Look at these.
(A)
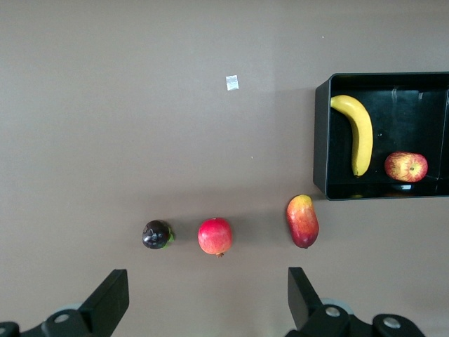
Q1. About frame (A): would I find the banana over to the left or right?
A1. right

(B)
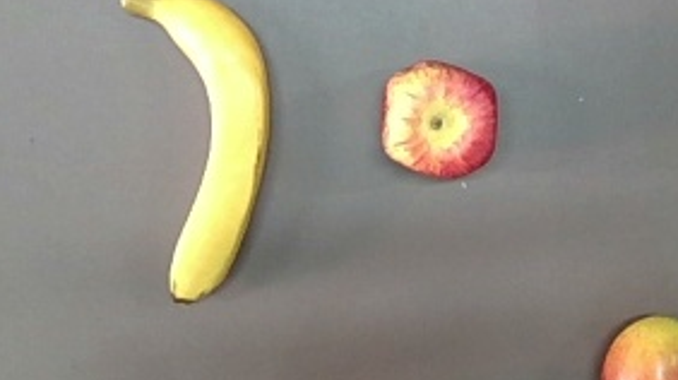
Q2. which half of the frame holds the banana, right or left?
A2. left

